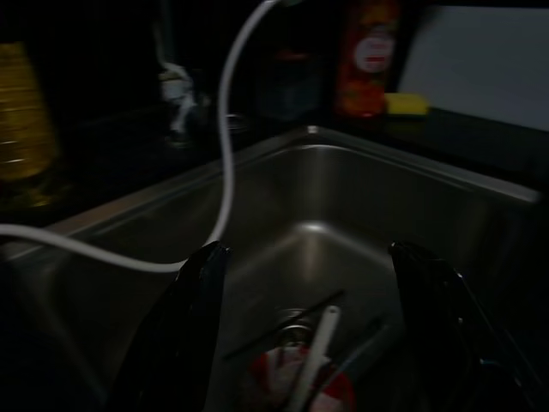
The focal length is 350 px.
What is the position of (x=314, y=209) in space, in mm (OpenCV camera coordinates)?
(70, 7, 655)

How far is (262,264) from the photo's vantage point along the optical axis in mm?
607

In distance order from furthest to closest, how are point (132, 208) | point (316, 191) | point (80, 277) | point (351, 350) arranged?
point (316, 191)
point (351, 350)
point (132, 208)
point (80, 277)

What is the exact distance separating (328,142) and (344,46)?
16.3 centimetres

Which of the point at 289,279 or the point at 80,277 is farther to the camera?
the point at 289,279

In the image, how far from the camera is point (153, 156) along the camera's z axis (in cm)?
47.9

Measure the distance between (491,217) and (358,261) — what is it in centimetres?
22.6

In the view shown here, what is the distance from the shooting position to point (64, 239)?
14.05 inches

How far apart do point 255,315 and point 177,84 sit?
352mm

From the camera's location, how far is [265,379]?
42.3cm

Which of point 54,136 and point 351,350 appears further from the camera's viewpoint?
point 351,350

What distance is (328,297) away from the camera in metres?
0.573

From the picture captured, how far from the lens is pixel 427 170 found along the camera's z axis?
540 mm

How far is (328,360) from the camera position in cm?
41.7

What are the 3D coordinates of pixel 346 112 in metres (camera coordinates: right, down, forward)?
(0.127, -0.168, 0.630)

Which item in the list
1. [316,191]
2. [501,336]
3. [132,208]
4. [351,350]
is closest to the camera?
[501,336]

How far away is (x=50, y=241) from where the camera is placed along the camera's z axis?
0.349 metres

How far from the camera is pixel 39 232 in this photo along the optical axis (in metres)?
0.346

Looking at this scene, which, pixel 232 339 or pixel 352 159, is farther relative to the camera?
pixel 352 159

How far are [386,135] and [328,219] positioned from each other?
185 millimetres

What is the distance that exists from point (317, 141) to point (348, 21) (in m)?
0.199

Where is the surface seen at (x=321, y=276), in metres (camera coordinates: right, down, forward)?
(0.077, 0.125, 0.606)

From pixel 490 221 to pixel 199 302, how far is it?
508 mm
